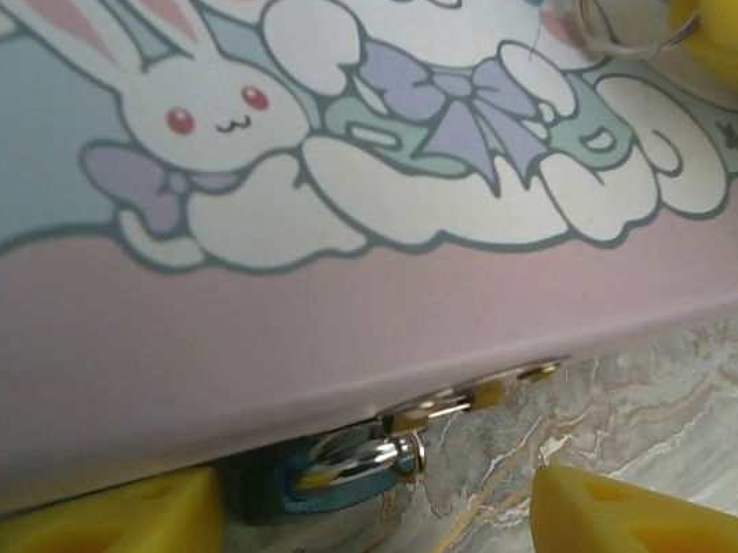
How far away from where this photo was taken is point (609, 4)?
7.6 cm

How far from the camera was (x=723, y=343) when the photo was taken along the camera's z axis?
7.22 inches

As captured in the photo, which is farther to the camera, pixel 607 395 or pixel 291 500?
pixel 607 395

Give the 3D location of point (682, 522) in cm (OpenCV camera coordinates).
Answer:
(4.1, 3.2, 6.9)

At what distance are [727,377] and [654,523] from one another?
0.134 m

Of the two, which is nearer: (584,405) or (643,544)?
(643,544)

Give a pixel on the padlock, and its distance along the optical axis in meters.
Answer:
(321,469), 0.085 meters

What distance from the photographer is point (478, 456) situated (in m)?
0.124

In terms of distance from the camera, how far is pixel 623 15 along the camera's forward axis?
7.6 cm

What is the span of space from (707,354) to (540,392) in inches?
3.00

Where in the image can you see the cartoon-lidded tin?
[335, 142]

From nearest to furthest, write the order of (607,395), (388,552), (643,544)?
(643,544) → (388,552) → (607,395)

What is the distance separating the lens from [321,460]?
0.279ft

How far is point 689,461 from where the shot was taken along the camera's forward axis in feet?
0.504

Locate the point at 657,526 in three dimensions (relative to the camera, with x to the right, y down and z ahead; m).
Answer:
(0.038, 0.032, 0.069)

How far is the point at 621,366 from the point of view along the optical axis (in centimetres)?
15.7

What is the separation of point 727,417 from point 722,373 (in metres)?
0.015

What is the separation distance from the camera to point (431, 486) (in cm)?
11.6

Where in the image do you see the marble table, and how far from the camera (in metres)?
(610, 417), 0.147 metres
